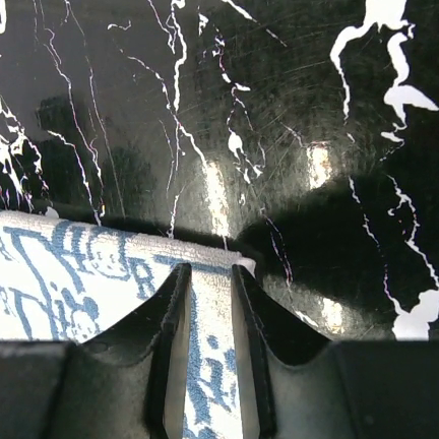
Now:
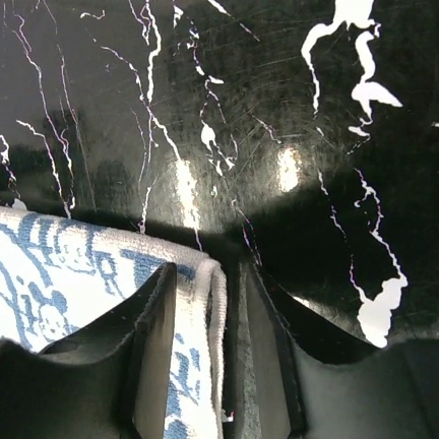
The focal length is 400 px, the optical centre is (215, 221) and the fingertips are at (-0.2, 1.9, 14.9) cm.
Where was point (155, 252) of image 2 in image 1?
[188, 256]
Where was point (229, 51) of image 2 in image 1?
[255, 57]
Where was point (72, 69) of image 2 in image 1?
[100, 80]
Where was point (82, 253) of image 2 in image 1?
[116, 259]
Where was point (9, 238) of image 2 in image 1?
[43, 245]
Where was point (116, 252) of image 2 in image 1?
[149, 258]
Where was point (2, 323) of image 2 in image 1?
[37, 327]
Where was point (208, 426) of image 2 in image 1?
[238, 433]
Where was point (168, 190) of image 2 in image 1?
[196, 198]
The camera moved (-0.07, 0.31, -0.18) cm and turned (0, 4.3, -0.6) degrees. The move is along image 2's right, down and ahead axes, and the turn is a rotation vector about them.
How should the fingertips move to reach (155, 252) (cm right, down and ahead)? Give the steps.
Match in image 1: (188, 256)
Lens distortion: small
Corrected for the turn = (188, 256) rotated by (0, -4.3, 0.6) degrees = (157, 256)
Disparity in y = 256 - 252 = 4 px, too small to triangulate
Depth by eye ≈ 15.8 cm
Right of the camera = (x - centre x) · depth / focal length = (155 - 215) · 15.8 / 400 = -2.4 cm
Down from the camera = (y - centre y) · depth / focal length = (252 - 221) · 15.8 / 400 = 1.2 cm
Offset = (right, down, depth) - fingertips = (-2.4, 1.2, 15.8) - (-0.2, 1.9, 14.9) = (-2.2, -0.7, 0.9) cm
Would closing now pinch that exact spot? maybe
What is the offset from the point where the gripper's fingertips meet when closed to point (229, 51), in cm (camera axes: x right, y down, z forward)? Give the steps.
Match in image 1: (255, 57)
Lens distortion: small
Corrected for the turn = (255, 57) rotated by (0, -4.3, 0.6) degrees = (227, 58)
Disparity in y = 58 - 51 = 7 px, too small to triangulate
Depth by eye ≈ 13.0 cm
Right of the camera = (x - centre x) · depth / focal length = (229 - 215) · 13.0 / 400 = 0.5 cm
Down from the camera = (y - centre y) · depth / focal length = (51 - 221) · 13.0 / 400 = -5.5 cm
Offset = (right, down, depth) - fingertips = (0.5, -5.5, 13.0) - (-0.2, 1.9, 14.9) = (0.7, -7.4, -1.9) cm
Would closing now pinch that exact spot? no
